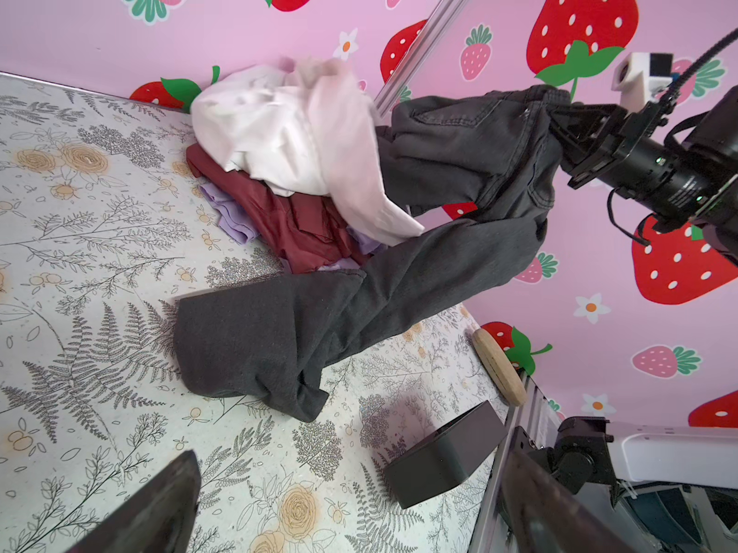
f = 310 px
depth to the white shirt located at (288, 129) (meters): 0.405
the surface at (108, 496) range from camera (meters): 0.201
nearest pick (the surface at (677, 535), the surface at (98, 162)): surface at (98, 162)
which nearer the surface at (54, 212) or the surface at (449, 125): surface at (54, 212)
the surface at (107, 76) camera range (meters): 0.395
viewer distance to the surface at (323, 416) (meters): 0.344
